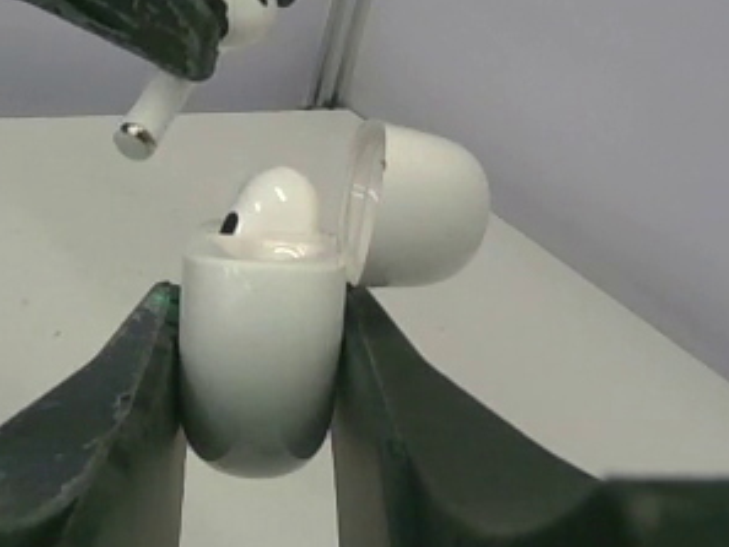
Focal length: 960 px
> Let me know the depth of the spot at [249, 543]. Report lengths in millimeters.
444 millimeters.
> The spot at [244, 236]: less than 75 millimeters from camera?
No.
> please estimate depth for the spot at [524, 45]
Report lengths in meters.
0.827 meters.
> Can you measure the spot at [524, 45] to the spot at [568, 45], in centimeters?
4.7 centimeters.
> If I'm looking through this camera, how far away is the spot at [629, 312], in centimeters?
75.2 centimeters.
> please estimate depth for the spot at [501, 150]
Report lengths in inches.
33.9 inches.
